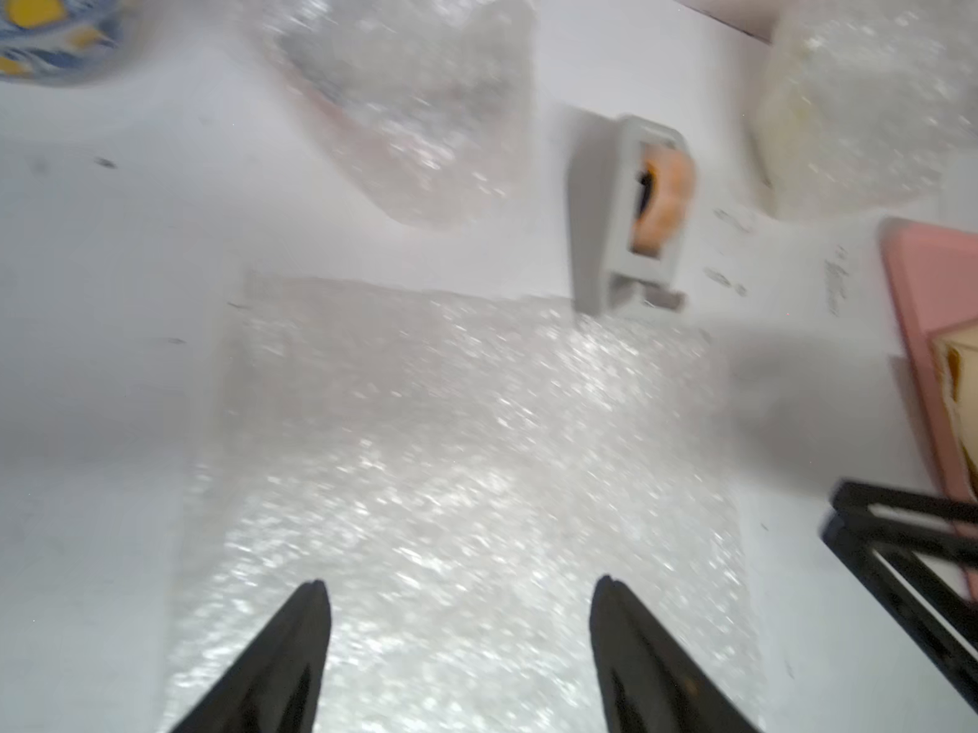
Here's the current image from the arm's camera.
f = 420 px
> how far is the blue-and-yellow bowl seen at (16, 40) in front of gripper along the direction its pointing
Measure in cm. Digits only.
14.7
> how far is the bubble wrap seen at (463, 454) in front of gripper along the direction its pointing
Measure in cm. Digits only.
11.3
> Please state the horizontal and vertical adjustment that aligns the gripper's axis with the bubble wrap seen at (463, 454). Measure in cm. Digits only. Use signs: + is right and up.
0.2, -4.9
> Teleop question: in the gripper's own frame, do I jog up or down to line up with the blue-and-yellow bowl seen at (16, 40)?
up
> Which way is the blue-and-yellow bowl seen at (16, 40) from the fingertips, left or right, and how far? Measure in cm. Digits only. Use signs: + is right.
-18.2
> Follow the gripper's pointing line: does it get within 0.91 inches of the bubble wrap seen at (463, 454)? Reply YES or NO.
NO
